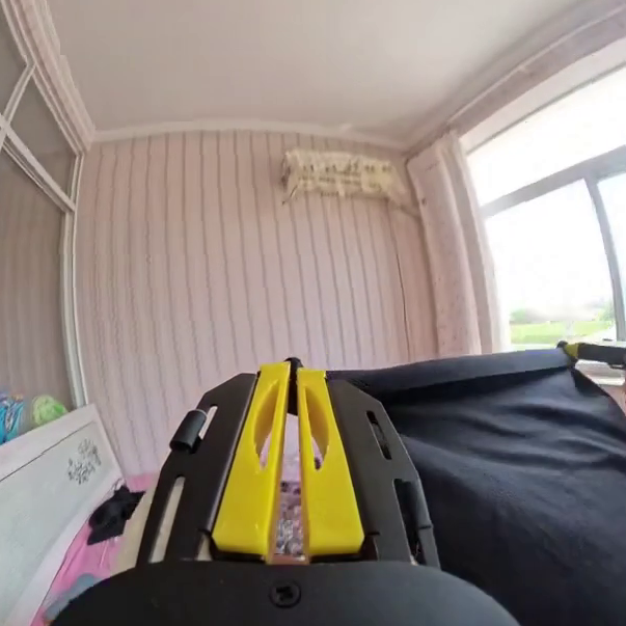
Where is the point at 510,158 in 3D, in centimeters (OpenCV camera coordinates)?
(159.1, -131.9, 194.4)

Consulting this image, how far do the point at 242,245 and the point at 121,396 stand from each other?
1.453 m

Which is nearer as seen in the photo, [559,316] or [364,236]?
[559,316]

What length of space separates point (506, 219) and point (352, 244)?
1330mm

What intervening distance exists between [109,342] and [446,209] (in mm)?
2928

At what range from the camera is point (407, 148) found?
2842 millimetres

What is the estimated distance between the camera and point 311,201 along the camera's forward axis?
248.0cm

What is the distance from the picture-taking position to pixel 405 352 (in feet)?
8.352

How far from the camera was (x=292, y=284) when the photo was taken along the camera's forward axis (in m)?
2.307

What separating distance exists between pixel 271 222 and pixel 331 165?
29.16 inches

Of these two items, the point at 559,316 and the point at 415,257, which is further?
the point at 415,257

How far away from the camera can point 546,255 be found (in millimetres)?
1795

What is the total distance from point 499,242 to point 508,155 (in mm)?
746

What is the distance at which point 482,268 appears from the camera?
7.037ft

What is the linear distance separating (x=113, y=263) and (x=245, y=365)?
51.00 inches

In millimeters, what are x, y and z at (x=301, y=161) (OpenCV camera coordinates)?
(-80, -1253, 2282)

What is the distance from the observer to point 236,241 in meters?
2.227

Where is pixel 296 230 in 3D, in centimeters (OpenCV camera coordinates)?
(-13.1, -67.7, 239.0)

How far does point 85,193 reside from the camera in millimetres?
1908

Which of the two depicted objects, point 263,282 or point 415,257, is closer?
point 263,282

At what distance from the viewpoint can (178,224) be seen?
6.925 feet
